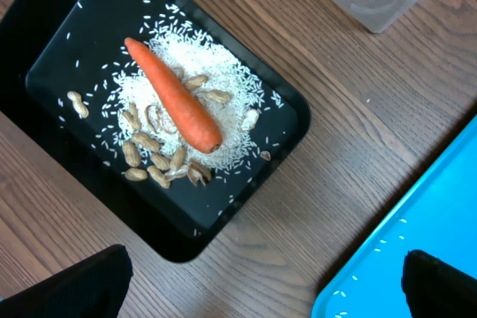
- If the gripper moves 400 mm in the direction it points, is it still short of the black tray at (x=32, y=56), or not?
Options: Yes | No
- No
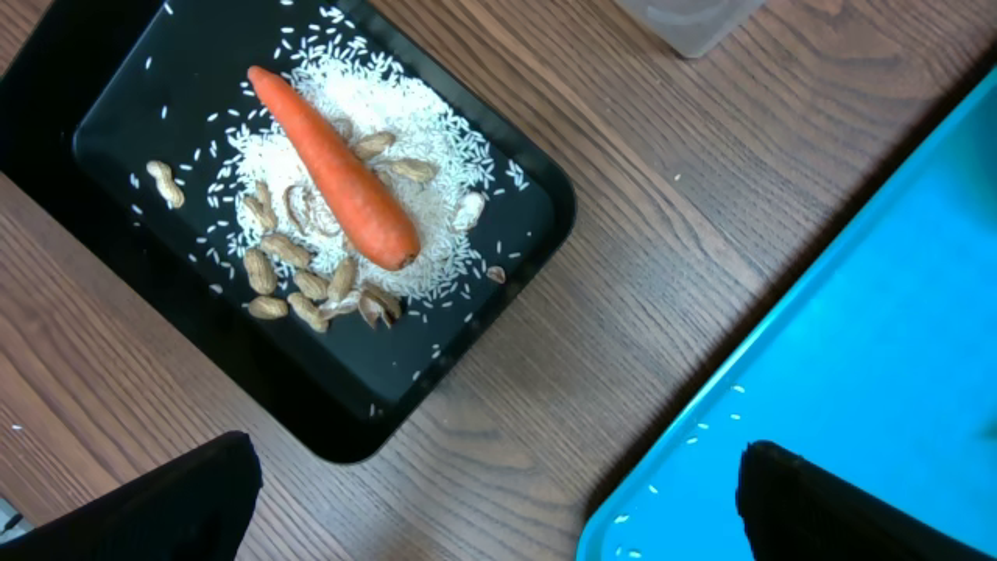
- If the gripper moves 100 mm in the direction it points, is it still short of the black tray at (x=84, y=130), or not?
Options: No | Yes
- Yes
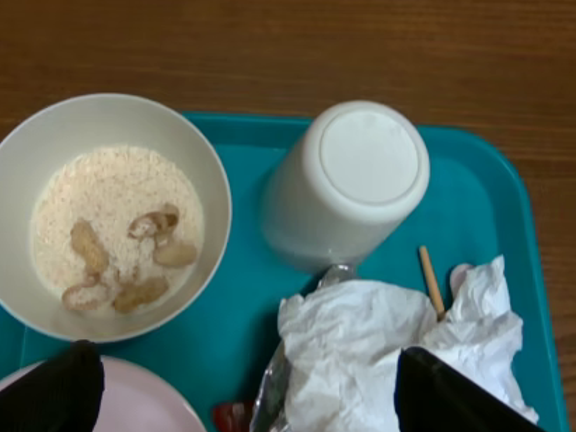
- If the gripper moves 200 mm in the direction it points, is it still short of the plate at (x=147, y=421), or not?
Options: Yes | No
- No
